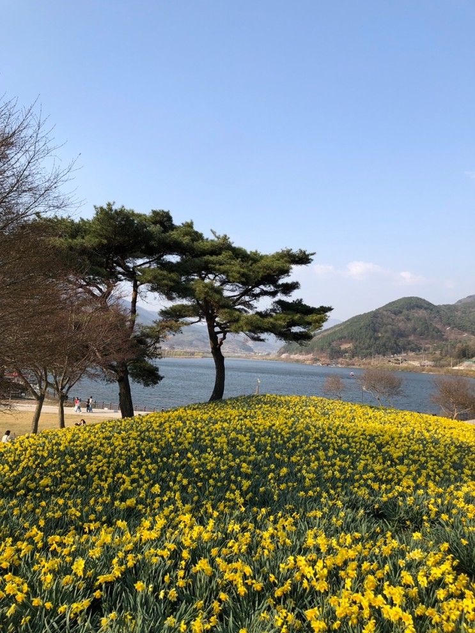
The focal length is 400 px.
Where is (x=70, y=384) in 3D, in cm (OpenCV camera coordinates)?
(-800, 328, 1916)

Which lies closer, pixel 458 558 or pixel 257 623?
pixel 257 623

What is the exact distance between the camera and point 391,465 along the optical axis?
21.8 feet

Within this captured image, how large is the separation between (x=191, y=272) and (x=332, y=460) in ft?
44.1

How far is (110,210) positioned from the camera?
52.0ft

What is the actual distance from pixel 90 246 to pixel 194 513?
1412 centimetres

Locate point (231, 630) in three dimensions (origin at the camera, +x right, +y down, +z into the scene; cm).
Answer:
(-3, 187, 238)

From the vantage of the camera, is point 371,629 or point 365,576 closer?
point 371,629

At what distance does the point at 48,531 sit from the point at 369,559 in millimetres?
2942

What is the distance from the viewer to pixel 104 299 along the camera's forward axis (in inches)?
660

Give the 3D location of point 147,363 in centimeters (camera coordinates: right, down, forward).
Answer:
(-409, 212, 1814)

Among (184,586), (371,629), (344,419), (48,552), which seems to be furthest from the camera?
(344,419)

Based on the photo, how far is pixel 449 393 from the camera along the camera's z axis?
3988 centimetres

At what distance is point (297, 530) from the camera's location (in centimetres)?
377

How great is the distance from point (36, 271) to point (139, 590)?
259 inches

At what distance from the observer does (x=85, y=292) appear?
631 inches

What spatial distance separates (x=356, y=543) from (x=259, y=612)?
140cm

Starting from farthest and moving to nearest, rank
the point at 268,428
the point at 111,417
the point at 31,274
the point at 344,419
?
the point at 111,417, the point at 344,419, the point at 268,428, the point at 31,274

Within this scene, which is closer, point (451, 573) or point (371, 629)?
point (371, 629)

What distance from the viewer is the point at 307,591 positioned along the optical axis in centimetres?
277

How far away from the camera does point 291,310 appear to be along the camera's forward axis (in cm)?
1855

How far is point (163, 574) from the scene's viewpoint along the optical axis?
2.94 m

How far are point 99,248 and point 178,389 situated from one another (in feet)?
155
